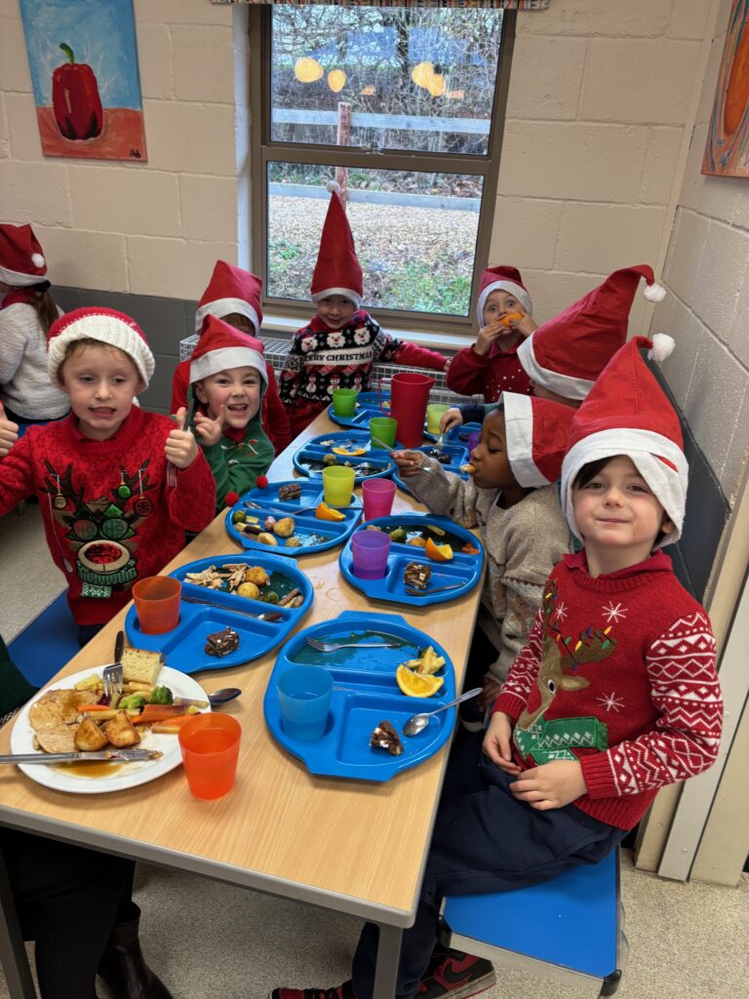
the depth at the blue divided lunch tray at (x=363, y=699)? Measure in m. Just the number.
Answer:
1.26
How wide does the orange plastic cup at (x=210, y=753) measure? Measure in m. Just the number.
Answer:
0.07
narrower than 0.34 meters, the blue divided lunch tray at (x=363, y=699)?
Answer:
Yes
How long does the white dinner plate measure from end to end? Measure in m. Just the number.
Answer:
0.25
